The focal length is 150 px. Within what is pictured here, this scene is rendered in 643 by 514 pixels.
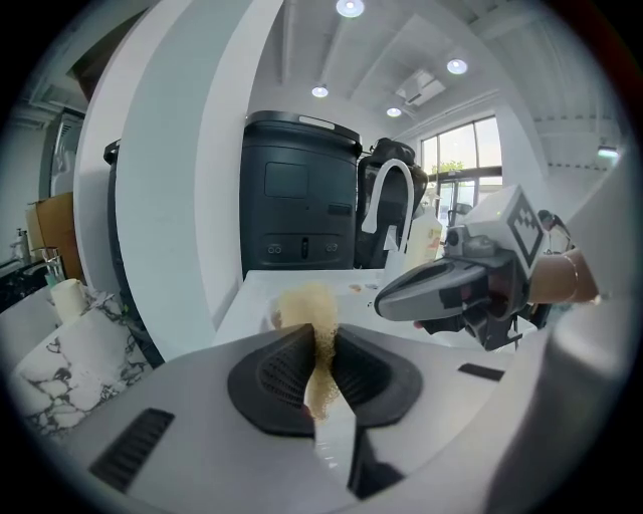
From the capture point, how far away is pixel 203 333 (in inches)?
9.86

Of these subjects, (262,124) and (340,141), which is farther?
(340,141)

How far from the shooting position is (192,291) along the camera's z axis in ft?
0.743

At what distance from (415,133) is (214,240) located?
704.0 cm

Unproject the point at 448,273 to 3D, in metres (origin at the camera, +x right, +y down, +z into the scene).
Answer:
(0.119, 0.020, 0.114)

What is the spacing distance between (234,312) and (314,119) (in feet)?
1.997

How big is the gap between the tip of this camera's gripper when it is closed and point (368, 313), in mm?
344

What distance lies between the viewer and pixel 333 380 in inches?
3.78

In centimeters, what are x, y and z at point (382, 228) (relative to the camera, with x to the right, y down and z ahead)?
(37.2, -14.2, 84.9)

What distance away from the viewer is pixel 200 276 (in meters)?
0.224

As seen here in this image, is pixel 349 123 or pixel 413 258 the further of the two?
pixel 349 123

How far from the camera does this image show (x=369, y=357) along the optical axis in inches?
2.43

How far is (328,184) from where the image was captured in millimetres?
559

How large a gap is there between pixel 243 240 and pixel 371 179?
70.6 cm

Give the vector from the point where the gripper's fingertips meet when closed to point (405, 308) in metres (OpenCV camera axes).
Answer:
(0.068, -0.003, 0.009)

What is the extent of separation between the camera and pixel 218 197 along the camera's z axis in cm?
27.6

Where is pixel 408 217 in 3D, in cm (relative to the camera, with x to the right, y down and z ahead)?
(26.5, -10.5, 40.7)

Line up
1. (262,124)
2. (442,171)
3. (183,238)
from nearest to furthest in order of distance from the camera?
(183,238) → (262,124) → (442,171)

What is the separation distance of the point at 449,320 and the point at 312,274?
382 mm

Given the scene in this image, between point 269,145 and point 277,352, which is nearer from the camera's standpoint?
point 277,352

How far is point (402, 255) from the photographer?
43.0 centimetres

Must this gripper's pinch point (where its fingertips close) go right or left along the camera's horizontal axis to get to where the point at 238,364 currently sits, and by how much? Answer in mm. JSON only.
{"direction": "left", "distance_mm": 42}

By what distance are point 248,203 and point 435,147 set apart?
657.4 centimetres

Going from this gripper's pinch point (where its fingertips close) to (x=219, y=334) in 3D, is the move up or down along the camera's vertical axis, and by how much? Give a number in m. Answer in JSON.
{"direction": "down", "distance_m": 0.085}

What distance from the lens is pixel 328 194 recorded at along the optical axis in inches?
22.41

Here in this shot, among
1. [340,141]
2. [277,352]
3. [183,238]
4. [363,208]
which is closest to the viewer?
[277,352]

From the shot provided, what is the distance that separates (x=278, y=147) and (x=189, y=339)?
24.65 inches
